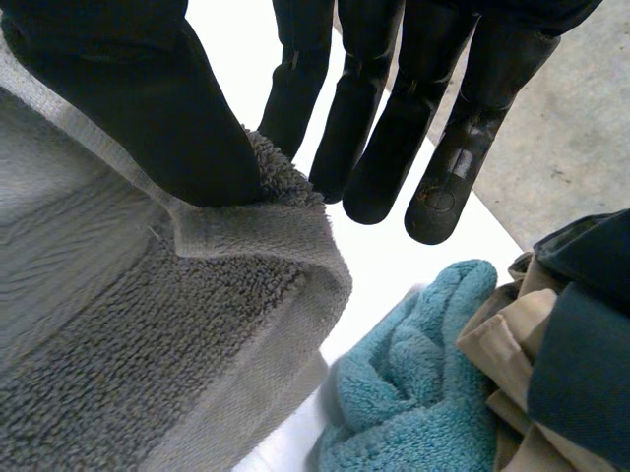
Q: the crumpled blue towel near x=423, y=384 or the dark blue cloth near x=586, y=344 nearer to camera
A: dark blue cloth
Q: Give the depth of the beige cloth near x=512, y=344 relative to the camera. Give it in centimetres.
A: 13.4
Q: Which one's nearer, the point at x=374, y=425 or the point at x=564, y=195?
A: point at x=374, y=425
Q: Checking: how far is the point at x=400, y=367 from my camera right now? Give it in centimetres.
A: 19.0
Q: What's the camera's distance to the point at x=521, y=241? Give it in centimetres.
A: 60.9
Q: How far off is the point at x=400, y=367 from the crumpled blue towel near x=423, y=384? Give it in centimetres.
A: 2.0
